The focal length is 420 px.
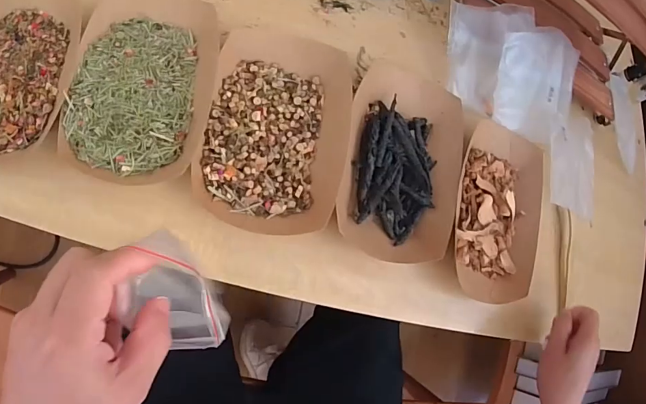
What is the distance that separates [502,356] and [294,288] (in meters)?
0.844

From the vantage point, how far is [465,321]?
1.343ft

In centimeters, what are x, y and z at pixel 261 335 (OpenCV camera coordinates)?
(-13.7, 32.5, 99.0)

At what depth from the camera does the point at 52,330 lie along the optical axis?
151 mm

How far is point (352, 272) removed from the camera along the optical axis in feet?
1.227

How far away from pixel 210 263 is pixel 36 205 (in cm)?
16.1

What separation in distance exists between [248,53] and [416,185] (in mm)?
195

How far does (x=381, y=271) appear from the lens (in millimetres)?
382

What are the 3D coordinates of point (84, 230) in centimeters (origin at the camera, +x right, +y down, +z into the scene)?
(-19.5, 2.6, 30.8)

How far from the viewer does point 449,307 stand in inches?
15.95

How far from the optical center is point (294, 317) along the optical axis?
1.064m

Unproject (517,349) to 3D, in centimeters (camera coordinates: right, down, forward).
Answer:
(52.7, 36.3, 96.0)

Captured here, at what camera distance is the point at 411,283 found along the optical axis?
39.2 cm

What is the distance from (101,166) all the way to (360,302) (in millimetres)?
252

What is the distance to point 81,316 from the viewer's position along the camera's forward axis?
0.159m

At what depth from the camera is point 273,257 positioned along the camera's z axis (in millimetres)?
353
